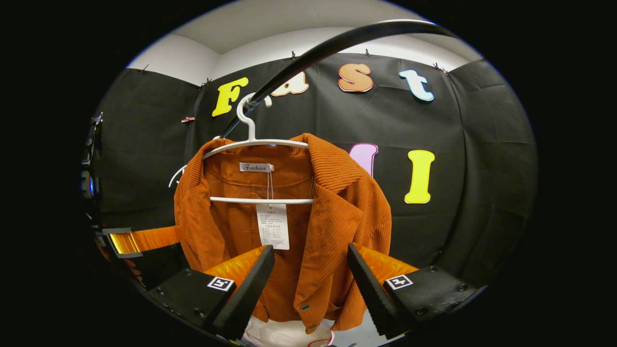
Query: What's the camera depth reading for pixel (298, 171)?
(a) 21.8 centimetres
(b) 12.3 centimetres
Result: a
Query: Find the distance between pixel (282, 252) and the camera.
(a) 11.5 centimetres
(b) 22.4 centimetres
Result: b
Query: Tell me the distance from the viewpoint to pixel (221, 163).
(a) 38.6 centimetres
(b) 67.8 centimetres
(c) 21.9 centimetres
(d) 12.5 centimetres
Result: c
